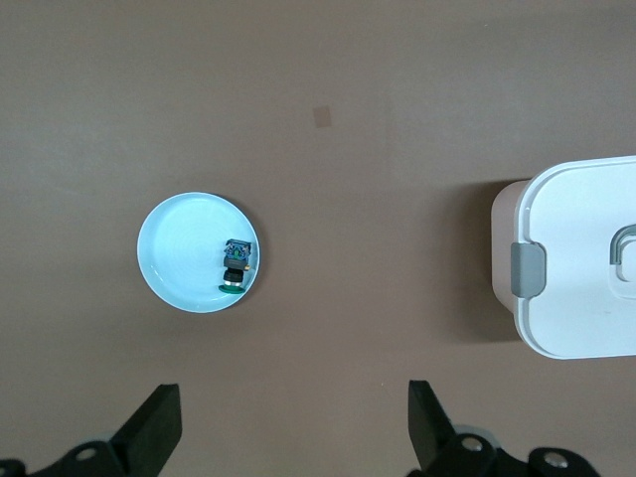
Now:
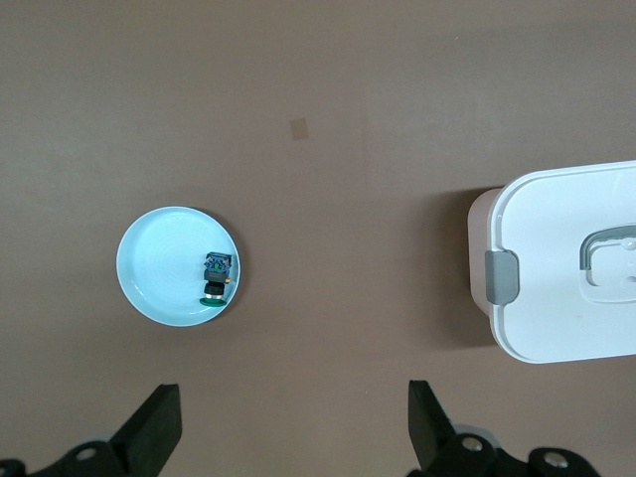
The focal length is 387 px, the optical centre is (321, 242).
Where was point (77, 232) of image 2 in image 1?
[98, 216]
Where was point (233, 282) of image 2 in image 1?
[252, 270]
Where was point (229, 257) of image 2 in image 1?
[248, 245]
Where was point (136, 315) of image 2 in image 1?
[155, 300]
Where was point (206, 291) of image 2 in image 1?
[225, 278]
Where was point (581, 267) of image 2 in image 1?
[611, 262]
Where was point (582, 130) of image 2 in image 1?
[614, 122]
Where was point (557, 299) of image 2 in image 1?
[585, 294]
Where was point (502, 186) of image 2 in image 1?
[529, 178]
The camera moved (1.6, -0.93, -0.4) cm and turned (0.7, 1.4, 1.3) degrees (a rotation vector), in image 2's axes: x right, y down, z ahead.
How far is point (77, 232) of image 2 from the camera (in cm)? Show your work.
Same point in image 1: (98, 216)
Lens distortion: small
With the camera's turn undone = (98, 216) rotated by (-0.7, -1.4, -1.3) degrees = (85, 226)
Parallax in x = 85 - 77 = 8 px, too small to triangulate
Estimated depth ≈ 58.5 cm
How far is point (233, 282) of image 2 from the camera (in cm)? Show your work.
Same point in image 1: (252, 270)
Lens distortion: small
With the camera's turn undone = (252, 270) rotated by (-0.7, -1.4, -1.3) degrees = (243, 277)
Parallax in x = 243 - 233 = 10 px
Pixels from centre = 243 - 321 = -78 px
Depth = (focal length * move right - pixels from centre * move ahead) / parallax = (387 * 1.6 - (-78) * (-0.4)) / 10 = (619.2 - 31.2) / 10 = 588 / 10 = 58.8 cm
